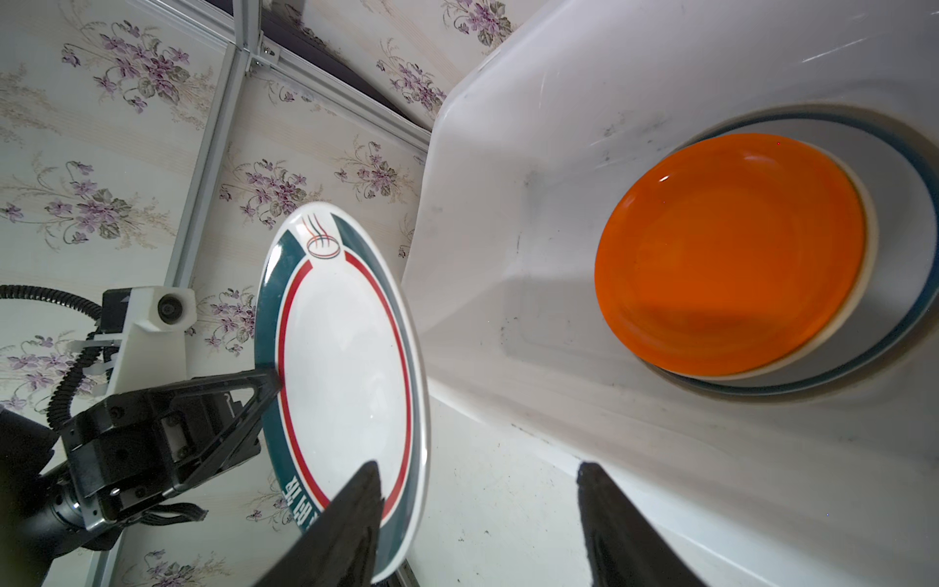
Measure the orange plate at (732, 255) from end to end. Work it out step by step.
Real span ≈ 14.8 cm
Endpoints: (654, 167), (809, 342)
Span in the image = √((809 − 654)² + (342 − 167)²) = 234 px
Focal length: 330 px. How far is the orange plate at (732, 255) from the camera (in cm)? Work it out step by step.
Distance from the camera = focal length × real span ÷ span in the image = 330 × 14.8 ÷ 234 = 20.9 cm
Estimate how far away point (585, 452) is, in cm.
16.6
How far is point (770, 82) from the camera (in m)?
0.258
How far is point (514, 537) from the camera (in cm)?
36.9
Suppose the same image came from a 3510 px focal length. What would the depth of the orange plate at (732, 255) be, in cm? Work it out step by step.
Distance from the camera = focal length × real span ÷ span in the image = 3510 × 14.8 ÷ 234 = 222.0 cm
